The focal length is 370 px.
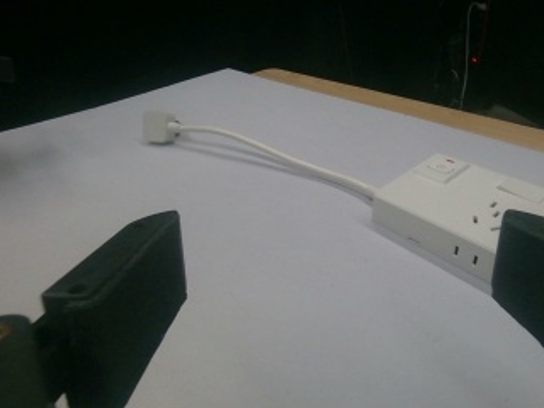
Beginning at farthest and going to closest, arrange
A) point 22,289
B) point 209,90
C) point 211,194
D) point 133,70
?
point 133,70 → point 209,90 → point 211,194 → point 22,289

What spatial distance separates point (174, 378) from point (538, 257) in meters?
0.175

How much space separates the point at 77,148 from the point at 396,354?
43.5 centimetres

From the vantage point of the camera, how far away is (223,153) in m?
0.408

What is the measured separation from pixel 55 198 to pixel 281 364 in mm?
289

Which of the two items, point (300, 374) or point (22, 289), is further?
point (22, 289)

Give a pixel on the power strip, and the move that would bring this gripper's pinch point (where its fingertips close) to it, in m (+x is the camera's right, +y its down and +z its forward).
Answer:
(483, 211), offset (0.122, -0.002, 0.120)

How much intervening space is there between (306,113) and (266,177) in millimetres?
170

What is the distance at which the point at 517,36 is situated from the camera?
4.785 feet

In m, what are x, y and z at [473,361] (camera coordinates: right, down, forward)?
(0.101, 0.079, 0.176)

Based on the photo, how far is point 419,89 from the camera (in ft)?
5.545

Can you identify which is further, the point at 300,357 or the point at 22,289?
the point at 22,289

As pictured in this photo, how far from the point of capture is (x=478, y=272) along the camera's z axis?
0.216 meters

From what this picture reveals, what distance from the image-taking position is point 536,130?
0.408m

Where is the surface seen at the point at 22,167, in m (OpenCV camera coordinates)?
(-0.280, -0.041, 0.436)

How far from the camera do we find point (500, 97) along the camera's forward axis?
1.599 metres

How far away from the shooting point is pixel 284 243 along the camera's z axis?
27.0 centimetres

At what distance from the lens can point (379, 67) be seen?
4.822 ft
